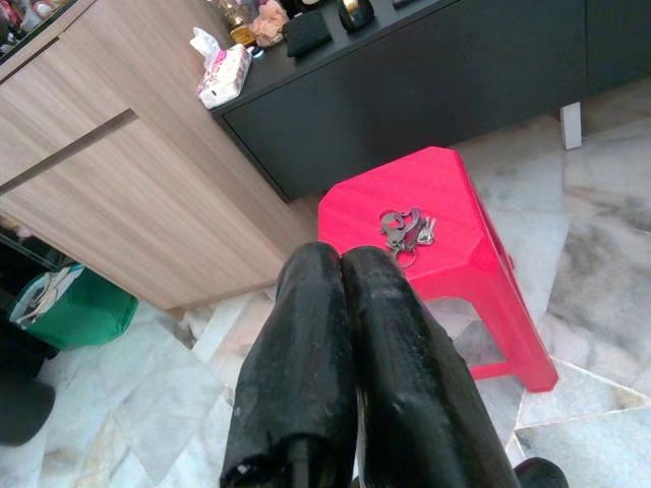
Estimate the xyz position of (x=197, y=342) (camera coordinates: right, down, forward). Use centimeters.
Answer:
(-43.1, 34.9, 138.3)

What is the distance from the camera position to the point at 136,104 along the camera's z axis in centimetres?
82.6

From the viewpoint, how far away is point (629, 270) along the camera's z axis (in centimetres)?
87.1

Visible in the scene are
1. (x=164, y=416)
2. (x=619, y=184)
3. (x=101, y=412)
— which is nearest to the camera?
(x=619, y=184)

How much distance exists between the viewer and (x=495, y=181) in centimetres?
118.2

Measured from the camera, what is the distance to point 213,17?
1133 mm

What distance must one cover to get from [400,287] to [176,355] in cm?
147.7

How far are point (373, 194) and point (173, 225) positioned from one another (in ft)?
1.98

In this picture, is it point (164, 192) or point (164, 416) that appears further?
point (164, 416)

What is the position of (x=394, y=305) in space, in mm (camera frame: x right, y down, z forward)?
(12, 11, 68)

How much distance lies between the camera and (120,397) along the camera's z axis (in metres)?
1.42

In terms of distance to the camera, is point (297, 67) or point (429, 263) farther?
point (297, 67)

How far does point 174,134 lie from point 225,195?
0.18m

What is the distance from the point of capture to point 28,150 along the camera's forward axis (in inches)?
36.64

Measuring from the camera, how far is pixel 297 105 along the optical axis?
3.162 ft

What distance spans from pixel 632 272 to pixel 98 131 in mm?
1196

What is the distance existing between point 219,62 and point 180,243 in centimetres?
49.1

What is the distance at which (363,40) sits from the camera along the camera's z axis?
0.84 metres

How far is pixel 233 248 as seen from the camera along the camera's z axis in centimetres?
113.0

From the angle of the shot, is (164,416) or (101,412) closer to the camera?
(164,416)

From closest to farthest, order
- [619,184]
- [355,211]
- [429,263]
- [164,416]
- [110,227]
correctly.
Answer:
[429,263], [355,211], [619,184], [110,227], [164,416]

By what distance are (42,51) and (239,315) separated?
2.916 ft

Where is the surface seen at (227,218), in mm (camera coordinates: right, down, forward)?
(-247, -55, 1037)
